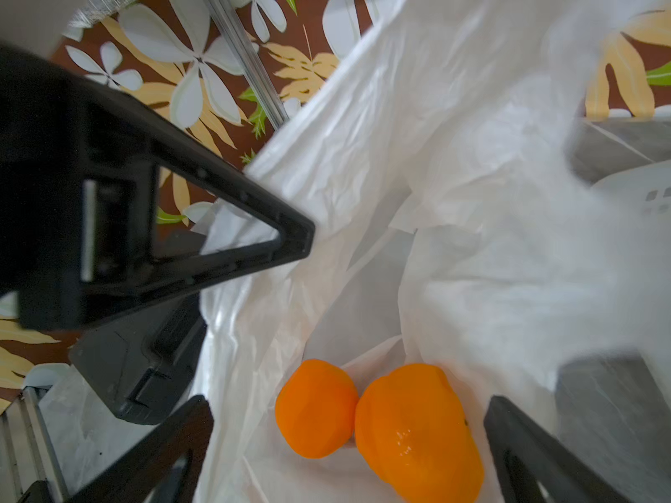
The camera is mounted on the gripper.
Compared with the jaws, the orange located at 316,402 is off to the left.
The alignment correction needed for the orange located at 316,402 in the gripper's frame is 2.9 cm to the left and 14.0 cm down.
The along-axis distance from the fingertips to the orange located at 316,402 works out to 10.8 cm.
